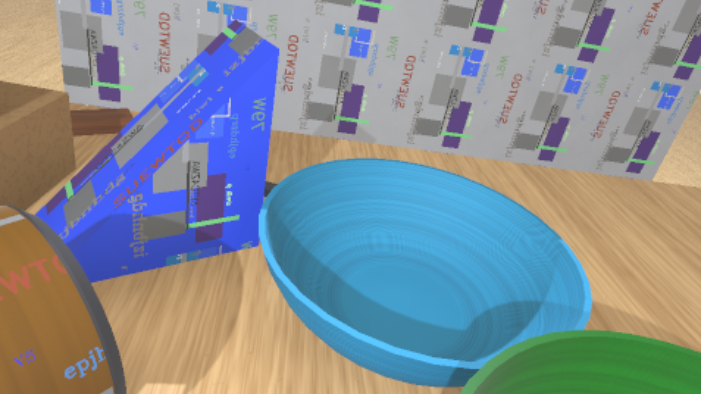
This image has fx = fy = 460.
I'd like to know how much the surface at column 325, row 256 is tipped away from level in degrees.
37 degrees.
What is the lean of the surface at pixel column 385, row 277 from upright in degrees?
90 degrees.
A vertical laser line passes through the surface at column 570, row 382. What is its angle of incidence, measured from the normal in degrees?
89 degrees.
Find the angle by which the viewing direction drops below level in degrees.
30 degrees.
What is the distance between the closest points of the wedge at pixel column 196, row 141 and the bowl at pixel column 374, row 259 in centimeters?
1.2 centimetres.
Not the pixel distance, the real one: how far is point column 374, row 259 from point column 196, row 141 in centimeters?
12.5 centimetres.
